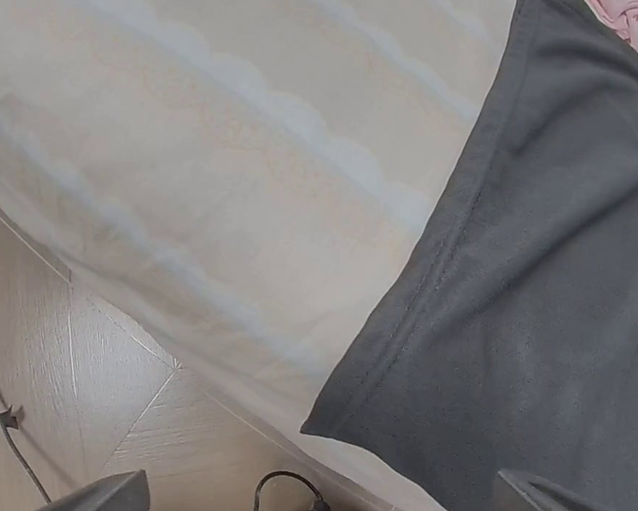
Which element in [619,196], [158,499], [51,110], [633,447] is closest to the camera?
[51,110]

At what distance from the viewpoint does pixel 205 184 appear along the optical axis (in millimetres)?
132

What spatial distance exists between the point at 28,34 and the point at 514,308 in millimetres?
241

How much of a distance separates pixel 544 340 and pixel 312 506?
404 mm

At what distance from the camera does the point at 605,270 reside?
176 millimetres

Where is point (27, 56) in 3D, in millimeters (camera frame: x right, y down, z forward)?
(-121, -87, 125)

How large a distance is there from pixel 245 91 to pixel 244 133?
0.020 metres

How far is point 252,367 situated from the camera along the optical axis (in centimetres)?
15.2

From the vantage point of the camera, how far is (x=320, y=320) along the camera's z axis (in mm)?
134

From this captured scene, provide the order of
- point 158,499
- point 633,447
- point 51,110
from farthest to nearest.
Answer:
point 158,499, point 633,447, point 51,110

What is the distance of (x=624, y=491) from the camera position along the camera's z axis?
144 mm

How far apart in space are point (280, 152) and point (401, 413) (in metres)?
0.108

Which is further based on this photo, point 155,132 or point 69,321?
point 69,321

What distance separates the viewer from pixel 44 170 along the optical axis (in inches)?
5.42

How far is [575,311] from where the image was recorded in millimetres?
160

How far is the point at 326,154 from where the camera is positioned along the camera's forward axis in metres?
0.145

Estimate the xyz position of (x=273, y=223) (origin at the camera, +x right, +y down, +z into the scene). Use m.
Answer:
(-0.016, -0.012, 0.134)

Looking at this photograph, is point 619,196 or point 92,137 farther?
point 619,196

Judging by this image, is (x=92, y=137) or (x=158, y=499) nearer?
(x=92, y=137)

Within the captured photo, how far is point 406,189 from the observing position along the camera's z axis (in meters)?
0.152

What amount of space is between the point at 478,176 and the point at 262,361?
125 mm

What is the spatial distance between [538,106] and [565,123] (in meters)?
0.026

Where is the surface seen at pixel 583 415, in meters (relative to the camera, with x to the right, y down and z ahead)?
(0.127, 0.073, 0.146)
